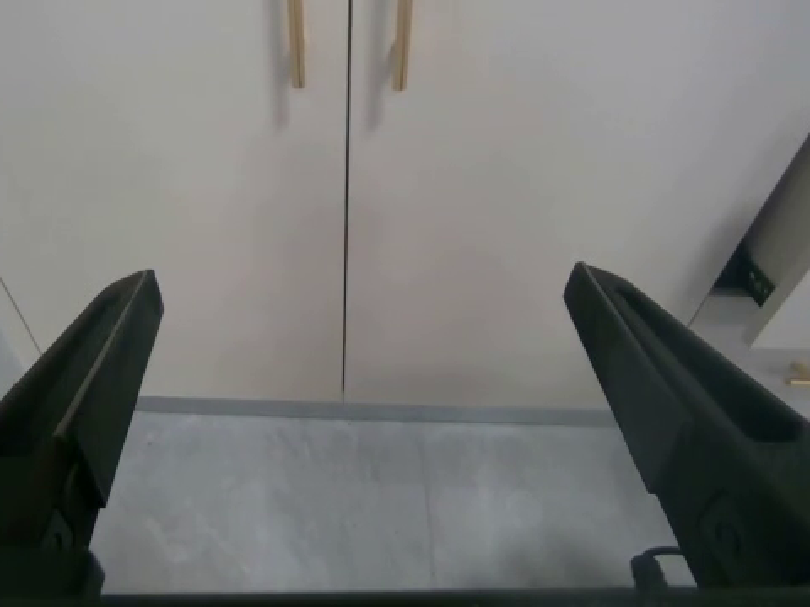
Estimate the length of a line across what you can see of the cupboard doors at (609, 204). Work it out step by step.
True size ~ 40.4 cm
Endpoints: (350, 204), (763, 204)
Apparent size = 763 - 350 = 413 px
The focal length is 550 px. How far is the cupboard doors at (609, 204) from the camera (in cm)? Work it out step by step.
Distance from the camera = focal length * true size / apparent size = 550 * 40.4 / 413 = 53.8 cm
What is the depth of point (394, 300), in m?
0.640
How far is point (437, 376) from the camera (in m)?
0.731
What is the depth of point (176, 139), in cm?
51.0
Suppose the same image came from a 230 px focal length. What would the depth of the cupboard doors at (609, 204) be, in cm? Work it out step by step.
Distance from the camera = focal length * true size / apparent size = 230 * 40.4 / 413 = 22.5 cm
